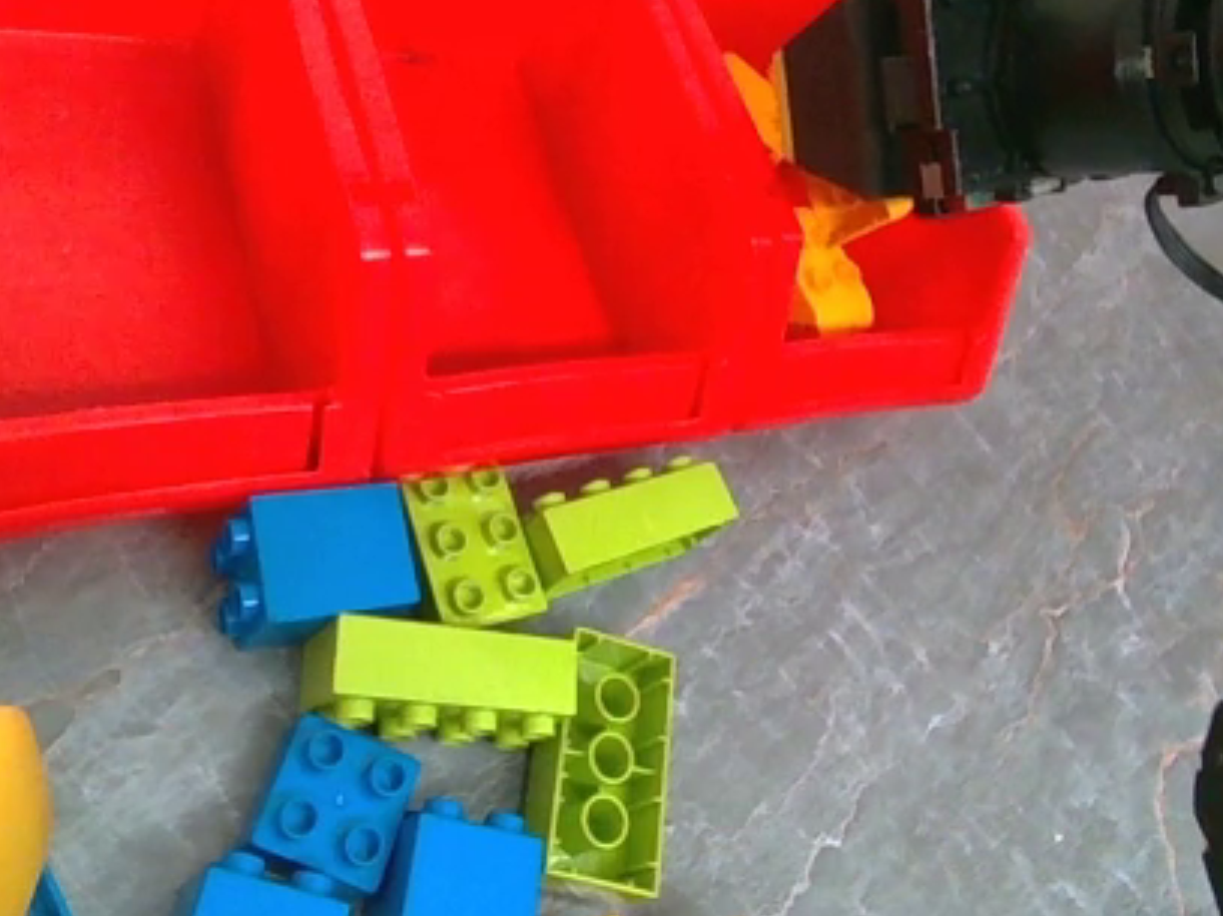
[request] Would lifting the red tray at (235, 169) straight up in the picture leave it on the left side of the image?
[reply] Yes.
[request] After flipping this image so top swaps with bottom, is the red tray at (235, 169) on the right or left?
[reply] Left.
